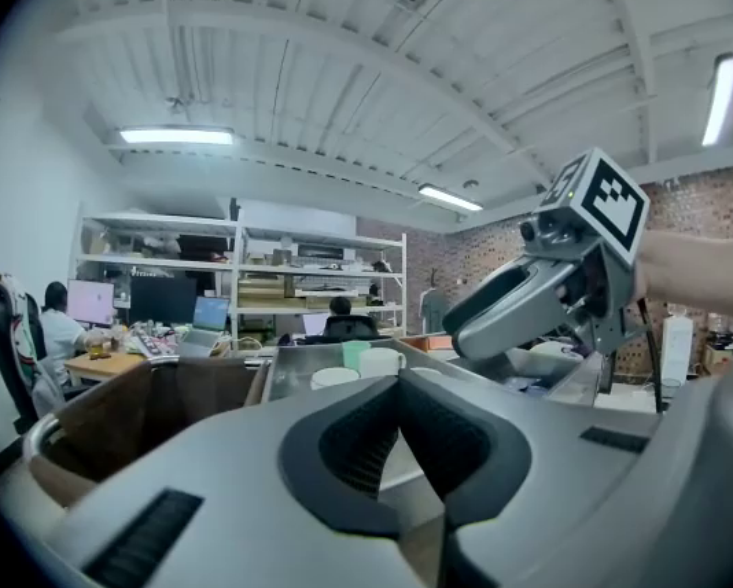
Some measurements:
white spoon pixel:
White spoon not found.
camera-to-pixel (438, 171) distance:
2.46m.
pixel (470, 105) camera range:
1.19m.
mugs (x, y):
(376, 362)
